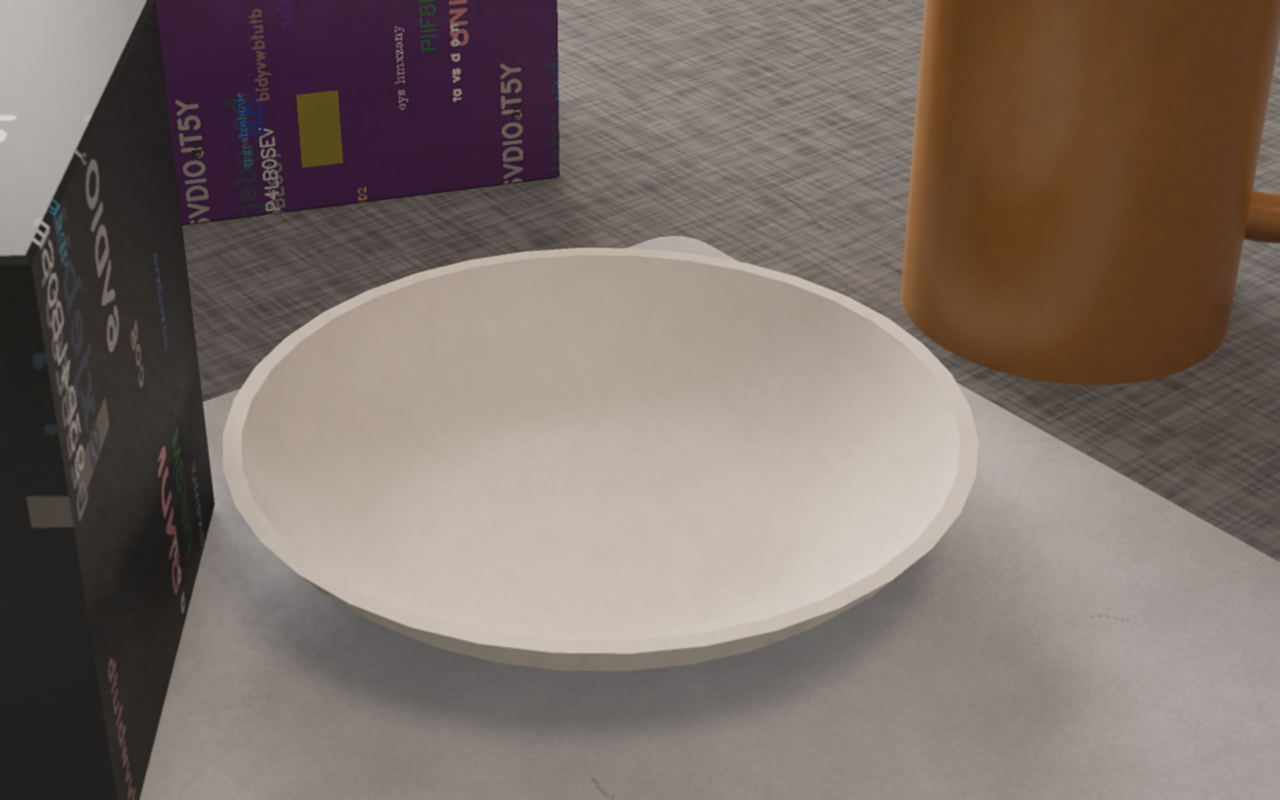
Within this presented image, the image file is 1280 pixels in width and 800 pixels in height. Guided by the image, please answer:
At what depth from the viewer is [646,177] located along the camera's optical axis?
483 millimetres

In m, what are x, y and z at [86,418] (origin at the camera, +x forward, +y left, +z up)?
(0.271, 0.071, -0.002)

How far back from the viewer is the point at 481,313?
39.3cm

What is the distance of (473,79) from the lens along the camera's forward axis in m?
0.462

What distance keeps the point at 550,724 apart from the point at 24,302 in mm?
110

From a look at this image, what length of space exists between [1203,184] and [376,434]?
6.23 inches

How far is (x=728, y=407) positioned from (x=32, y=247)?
165 mm

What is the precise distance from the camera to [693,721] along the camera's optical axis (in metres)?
0.319

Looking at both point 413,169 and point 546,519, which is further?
point 413,169

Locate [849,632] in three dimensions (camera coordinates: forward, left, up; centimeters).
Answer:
(33.8, -3.4, -3.7)

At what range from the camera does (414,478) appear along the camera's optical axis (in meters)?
0.367

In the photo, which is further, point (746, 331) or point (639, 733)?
point (746, 331)

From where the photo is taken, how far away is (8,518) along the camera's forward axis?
0.863ft

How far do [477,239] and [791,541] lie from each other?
133 millimetres

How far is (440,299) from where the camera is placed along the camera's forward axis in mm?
391

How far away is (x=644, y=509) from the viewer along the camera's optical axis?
0.360m
